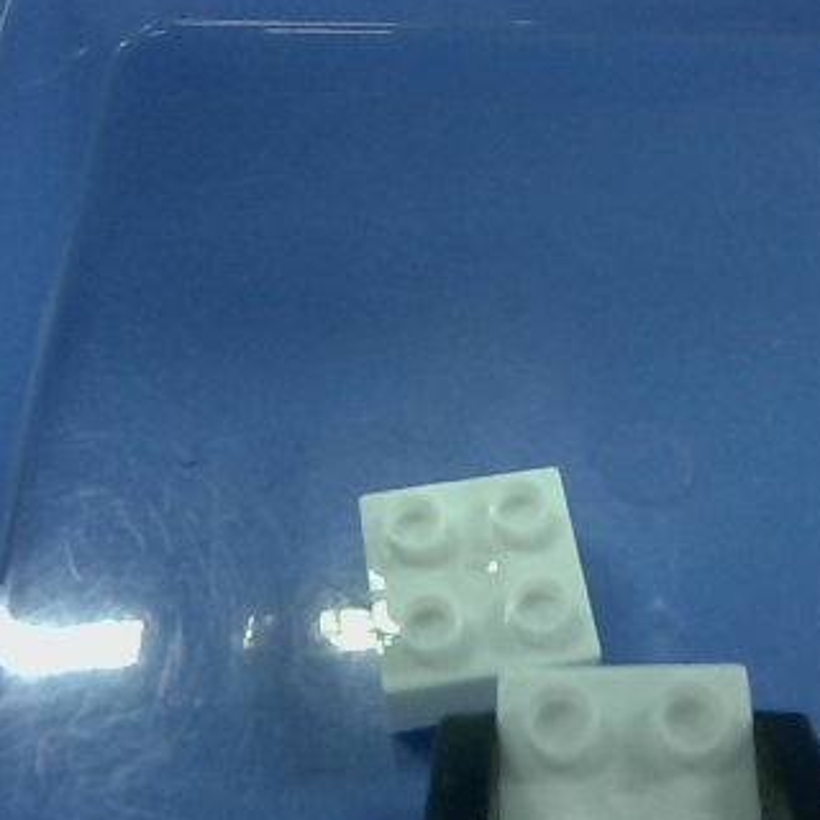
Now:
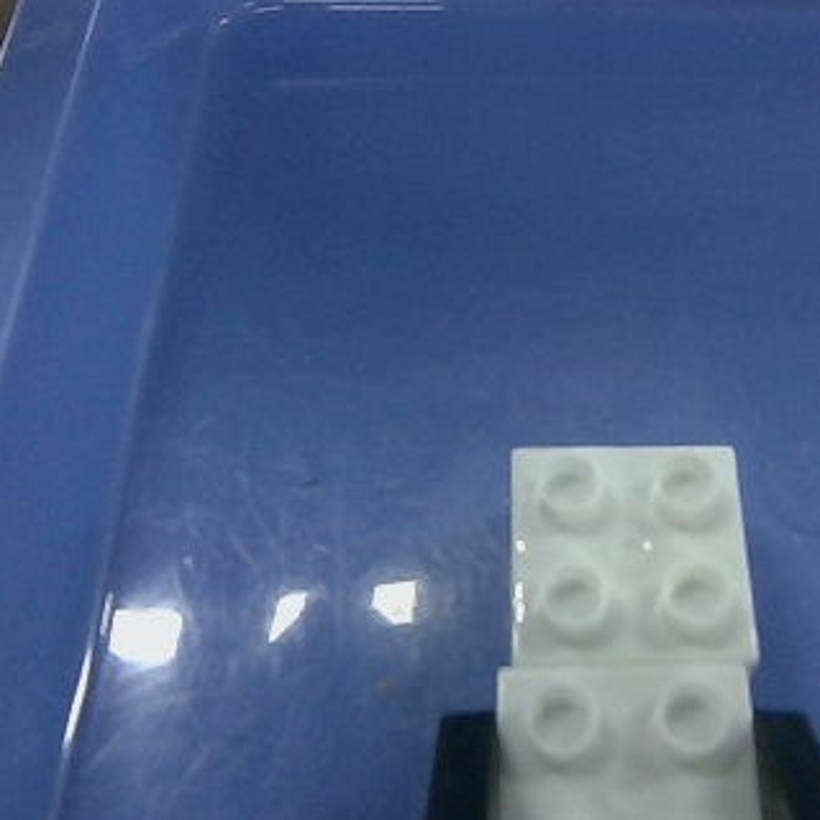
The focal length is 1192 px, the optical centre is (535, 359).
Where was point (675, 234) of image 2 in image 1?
[533, 239]
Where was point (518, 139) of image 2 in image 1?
[395, 152]
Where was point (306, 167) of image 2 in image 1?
[197, 178]
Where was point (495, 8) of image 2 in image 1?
[378, 31]
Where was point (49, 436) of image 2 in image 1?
out of view
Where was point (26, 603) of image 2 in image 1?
out of view
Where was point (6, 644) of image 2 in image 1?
out of view
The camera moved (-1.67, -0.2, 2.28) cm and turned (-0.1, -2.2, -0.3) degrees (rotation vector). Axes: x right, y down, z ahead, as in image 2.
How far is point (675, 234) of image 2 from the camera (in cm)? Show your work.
Same point in image 1: (533, 239)
Lens distortion: small
With the camera's turn undone = (533, 239) rotated by (0.1, 2.2, 0.3) degrees = (579, 237)
Parallax in x = 579 − 675 = -96 px
Pixels from centre = 579 − 535 = 44 px
Depth = (focal length × move right − pixels from centre × move ahead) / parallax = (1192 × (-1.67) − 44 × 2.28) / (-96) = (-1990.64 − 100.32) / (-96) = -2090.96 / (-96) = 21.8 cm
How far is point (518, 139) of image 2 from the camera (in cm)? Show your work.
Same point in image 1: (395, 152)
Lens distortion: small
With the camera's turn undone = (395, 152) rotated by (0.1, 2.2, 0.3) degrees = (442, 150)
Parallax in x = 442 − 518 = -76 px
Pixels from centre = 442 − 535 = -93 px
Depth = (focal length × move right − pixels from centre × move ahead) / parallax = (1192 × (-1.67) − (-93) × 2.28) / (-76) = (-1990.64 − (-212.04)) / (-76) = -1778.6 / (-76) = 23.4 cm
